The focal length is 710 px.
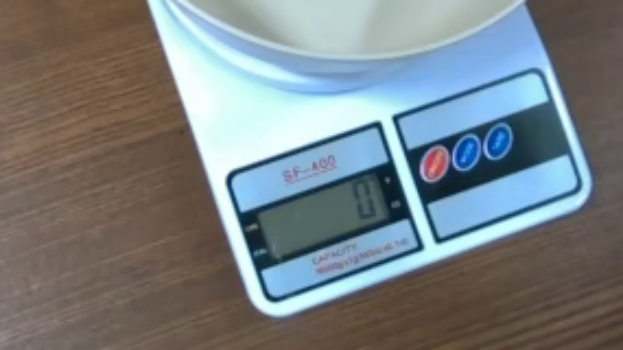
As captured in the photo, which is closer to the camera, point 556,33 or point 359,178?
point 359,178

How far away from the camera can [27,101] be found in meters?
0.303

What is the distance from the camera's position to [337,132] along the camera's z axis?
0.959 ft

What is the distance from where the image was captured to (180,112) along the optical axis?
0.310 m

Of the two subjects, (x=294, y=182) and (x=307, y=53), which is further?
(x=294, y=182)

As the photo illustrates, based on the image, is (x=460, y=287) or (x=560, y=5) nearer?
(x=460, y=287)

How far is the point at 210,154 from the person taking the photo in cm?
28.6

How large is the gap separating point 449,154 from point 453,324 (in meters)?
0.073

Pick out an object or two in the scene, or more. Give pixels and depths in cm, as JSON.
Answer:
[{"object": "scale", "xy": [363, 180], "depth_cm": 29.3}]

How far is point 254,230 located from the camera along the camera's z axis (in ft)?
0.938

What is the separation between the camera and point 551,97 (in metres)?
0.306

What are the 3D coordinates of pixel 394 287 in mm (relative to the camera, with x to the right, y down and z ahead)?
(35, 48, 308)

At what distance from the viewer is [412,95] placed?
0.976ft

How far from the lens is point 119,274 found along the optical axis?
29.6cm

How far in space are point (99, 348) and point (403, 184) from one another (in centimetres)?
14.3

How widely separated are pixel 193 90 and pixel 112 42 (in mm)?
53

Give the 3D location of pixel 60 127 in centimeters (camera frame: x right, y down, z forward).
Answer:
(-11.0, -2.1, 30.3)

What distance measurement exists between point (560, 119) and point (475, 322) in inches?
3.66
